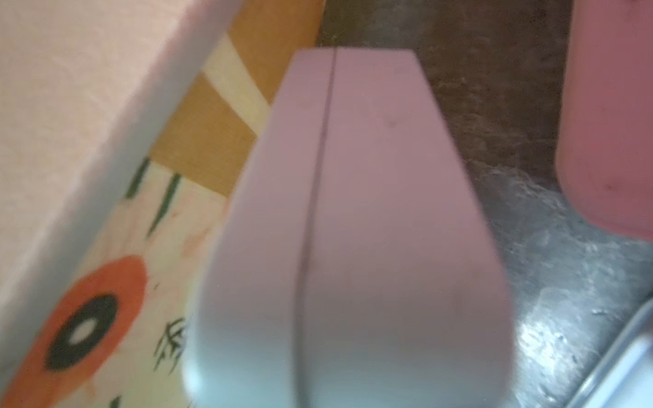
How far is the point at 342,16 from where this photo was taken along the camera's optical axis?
0.174m

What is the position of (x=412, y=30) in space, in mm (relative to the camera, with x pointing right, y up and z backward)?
(43, 79, -141)

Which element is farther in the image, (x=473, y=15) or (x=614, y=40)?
(x=473, y=15)

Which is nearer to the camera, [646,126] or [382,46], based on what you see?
[646,126]

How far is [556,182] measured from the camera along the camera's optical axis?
0.110 meters

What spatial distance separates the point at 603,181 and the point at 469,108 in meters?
0.062

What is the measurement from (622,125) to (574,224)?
47 mm

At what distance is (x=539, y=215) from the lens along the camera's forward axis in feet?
0.383

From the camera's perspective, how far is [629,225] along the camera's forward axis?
0.077m

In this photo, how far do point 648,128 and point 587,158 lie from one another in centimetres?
1.4

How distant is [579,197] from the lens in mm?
84

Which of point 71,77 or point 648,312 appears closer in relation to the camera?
point 71,77

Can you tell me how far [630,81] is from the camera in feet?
0.228

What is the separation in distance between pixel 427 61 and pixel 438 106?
2.1 cm

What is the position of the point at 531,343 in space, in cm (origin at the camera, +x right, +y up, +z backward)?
(8.7, -5.5, -13.0)

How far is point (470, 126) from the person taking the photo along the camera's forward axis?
13.0cm

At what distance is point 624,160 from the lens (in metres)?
0.074
